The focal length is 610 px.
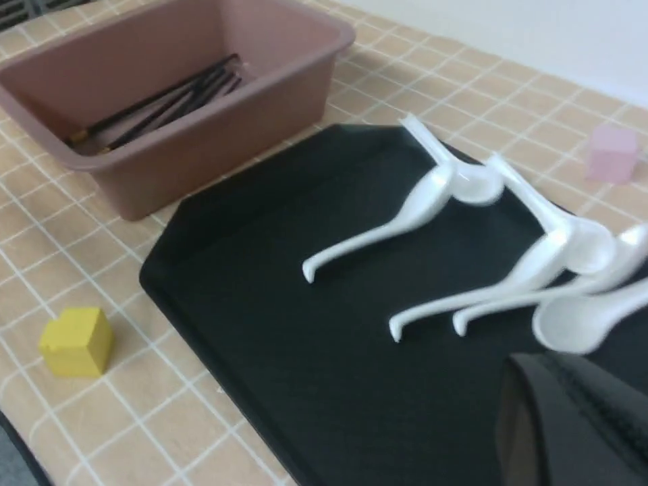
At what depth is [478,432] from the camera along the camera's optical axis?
1.259ft

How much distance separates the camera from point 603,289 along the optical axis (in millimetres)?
443

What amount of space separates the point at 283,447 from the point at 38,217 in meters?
0.35

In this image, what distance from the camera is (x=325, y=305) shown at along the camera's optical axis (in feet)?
1.54

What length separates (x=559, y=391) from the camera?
88mm

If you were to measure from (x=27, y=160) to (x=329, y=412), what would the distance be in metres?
0.45

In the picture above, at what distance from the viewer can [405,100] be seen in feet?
2.23

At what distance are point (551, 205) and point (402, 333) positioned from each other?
0.17 meters

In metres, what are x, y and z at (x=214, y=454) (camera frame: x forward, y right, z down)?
(0.388, -0.070, 0.136)

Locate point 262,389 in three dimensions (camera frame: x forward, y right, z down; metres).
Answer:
(0.420, -0.043, 0.101)

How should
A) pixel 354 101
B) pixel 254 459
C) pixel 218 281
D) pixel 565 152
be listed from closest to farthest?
pixel 254 459 < pixel 218 281 < pixel 565 152 < pixel 354 101

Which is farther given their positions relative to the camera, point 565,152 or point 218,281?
point 565,152

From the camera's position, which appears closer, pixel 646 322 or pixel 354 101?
pixel 646 322

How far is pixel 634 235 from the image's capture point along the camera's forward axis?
0.45 metres

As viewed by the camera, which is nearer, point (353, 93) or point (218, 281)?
point (218, 281)

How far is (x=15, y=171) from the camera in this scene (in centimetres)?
63.8

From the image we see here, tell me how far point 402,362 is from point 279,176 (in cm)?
21.3

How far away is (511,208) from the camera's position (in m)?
0.53

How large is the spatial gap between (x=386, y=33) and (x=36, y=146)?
0.45m

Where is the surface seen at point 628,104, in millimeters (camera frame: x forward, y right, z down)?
(633, 305, -139)

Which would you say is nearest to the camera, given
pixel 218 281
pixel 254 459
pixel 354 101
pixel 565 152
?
pixel 254 459

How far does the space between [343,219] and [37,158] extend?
13.75 inches

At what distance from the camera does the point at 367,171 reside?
0.58m
